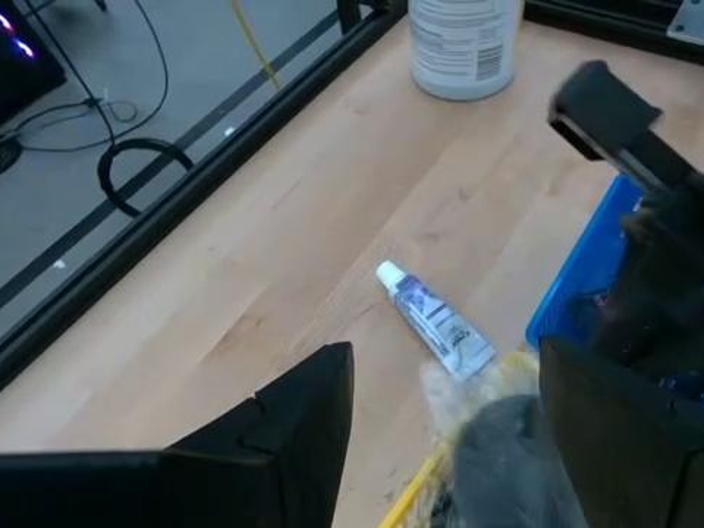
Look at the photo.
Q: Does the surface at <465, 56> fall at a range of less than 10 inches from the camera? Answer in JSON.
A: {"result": false}
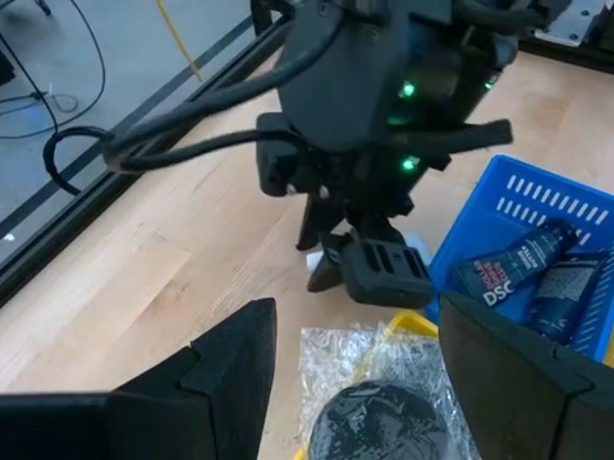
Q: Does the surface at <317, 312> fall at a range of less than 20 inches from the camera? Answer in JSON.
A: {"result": true}
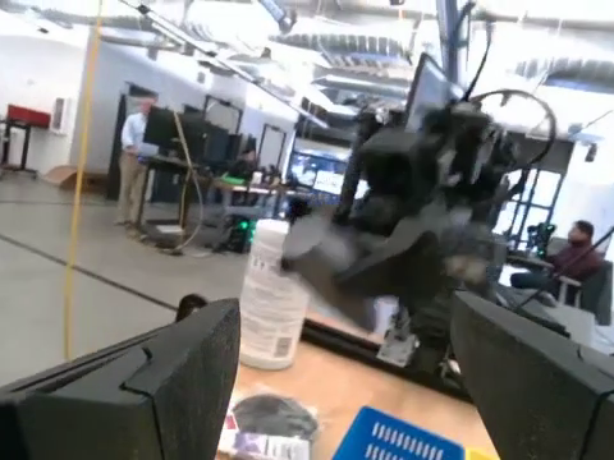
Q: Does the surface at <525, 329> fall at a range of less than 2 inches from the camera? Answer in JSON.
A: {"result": false}
